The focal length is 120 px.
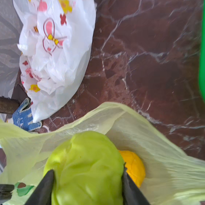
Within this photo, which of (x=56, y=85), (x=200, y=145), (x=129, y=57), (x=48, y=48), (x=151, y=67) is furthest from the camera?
(x=56, y=85)

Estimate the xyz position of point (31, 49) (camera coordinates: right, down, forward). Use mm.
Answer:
(-160, -110, 258)

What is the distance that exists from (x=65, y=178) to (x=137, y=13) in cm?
35.9

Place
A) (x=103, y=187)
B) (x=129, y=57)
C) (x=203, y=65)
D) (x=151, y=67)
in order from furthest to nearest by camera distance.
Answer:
(x=129, y=57) > (x=151, y=67) > (x=203, y=65) > (x=103, y=187)

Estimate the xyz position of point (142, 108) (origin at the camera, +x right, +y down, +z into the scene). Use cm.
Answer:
(8.3, 1.3, 27.5)

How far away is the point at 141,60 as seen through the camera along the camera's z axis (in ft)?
0.960

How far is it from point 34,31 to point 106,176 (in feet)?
0.992

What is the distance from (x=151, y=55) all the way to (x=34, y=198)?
0.984 feet

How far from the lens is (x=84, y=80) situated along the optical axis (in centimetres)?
35.1

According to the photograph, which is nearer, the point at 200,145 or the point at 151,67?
the point at 200,145

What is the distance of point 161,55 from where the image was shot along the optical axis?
0.276 meters

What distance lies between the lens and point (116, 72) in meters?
0.314

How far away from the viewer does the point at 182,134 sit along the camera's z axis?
9.42 inches

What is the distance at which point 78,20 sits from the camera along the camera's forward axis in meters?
0.246

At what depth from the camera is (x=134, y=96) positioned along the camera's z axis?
0.936 feet

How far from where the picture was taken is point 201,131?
231 millimetres

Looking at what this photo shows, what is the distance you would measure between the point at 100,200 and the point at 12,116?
0.545 meters

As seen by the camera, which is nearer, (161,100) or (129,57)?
(161,100)

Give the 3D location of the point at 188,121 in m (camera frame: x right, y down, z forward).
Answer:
(0.149, 0.031, 0.240)

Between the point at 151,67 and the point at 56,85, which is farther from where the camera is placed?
the point at 56,85

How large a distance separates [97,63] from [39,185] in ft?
1.017

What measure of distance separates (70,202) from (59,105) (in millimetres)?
302

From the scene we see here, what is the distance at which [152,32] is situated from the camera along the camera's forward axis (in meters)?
0.292
